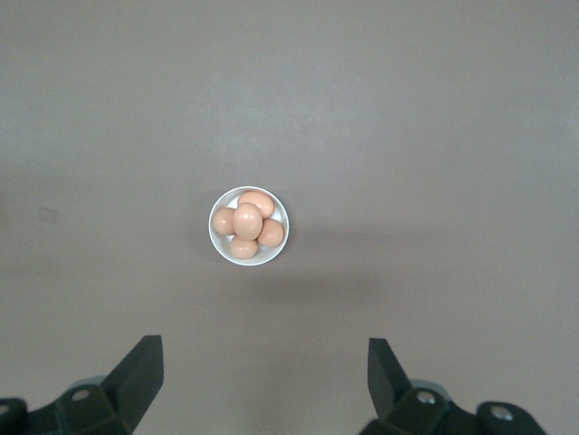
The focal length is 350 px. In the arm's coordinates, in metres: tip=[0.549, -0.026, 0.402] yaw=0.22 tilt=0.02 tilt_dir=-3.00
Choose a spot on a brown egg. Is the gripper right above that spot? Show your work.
Brown egg: at (270, 237)
Where the gripper would land: (286, 230)
Offset right in the picture: about -0.023 m
Offset up in the picture: about -0.008 m
Picture right, in the arm's axes = (cos(yaw), sin(yaw)) = (cos(0.22), sin(0.22)) = (0.976, 0.218)
Picture up, in the arm's axes = (-sin(yaw), cos(yaw)) = (-0.218, 0.976)
Move = offset right * picture right + offset up * picture up = -0.023 * (0.976, 0.218) + (-0.008) * (-0.218, 0.976) = (-0.021, -0.013) m
New position = tip + move = (0.549, -0.026) + (-0.021, -0.013) = (0.528, -0.039) m
Length of the move = sqrt((-0.021)^2 + (-0.013)^2) = 0.025 m
Lined up (within 0.02 m)? 0.025 >= 0.02, so no
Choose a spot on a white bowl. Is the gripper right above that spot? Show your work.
White bowl: at (222, 242)
Where the gripper would land: (286, 230)
Offset right in the picture: about -0.097 m
Offset up in the picture: about -0.018 m
Picture right, in the arm's axes = (cos(yaw), sin(yaw)) = (cos(0.22), sin(0.22)) = (0.976, 0.218)
Picture up, in the arm's axes = (-sin(yaw), cos(yaw)) = (-0.218, 0.976)
Move = offset right * picture right + offset up * picture up = -0.097 * (0.976, 0.218) + (-0.018) * (-0.218, 0.976) = (-0.091, -0.039) m
New position = tip + move = (0.549, -0.026) + (-0.091, -0.039) = (0.458, -0.065) m
Length of the move = sqrt((-0.091)^2 + (-0.039)^2) = 0.099 m
Lined up (within 0.02 m)? 0.099 >= 0.02, so no
